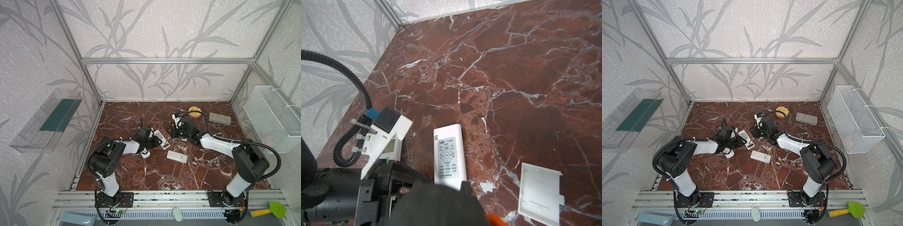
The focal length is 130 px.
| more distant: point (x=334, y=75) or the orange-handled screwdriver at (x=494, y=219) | Point (x=334, y=75) |
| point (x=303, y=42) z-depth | 38 centimetres |
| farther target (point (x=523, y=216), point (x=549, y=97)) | Point (x=549, y=97) |
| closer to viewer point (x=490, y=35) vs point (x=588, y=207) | Point (x=588, y=207) |
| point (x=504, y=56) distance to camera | 27 centimetres |
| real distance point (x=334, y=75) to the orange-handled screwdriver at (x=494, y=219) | 66 centimetres |
